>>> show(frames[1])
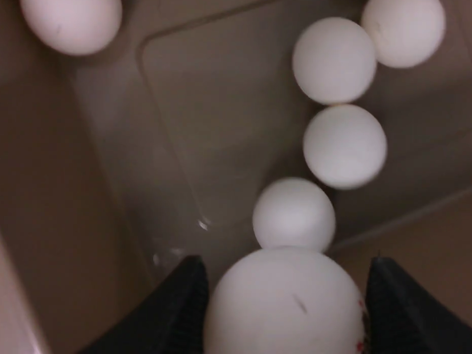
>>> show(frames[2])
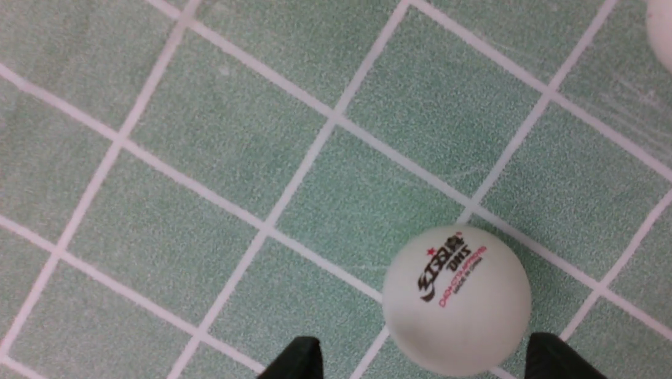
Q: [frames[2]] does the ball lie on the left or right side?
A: right
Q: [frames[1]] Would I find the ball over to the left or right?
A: right
